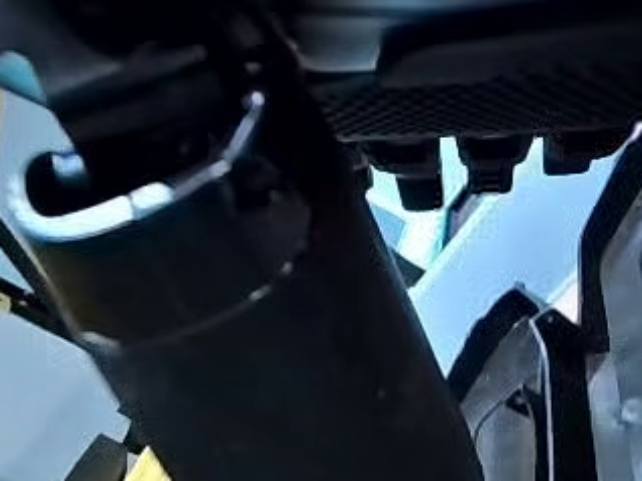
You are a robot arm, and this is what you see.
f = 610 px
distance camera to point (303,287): 6.2cm.
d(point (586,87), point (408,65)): 1.9cm.
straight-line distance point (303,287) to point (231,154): 1.4cm.
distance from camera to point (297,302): 6.2cm.
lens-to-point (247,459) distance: 6.7cm.
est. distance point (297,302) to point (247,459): 1.9cm.
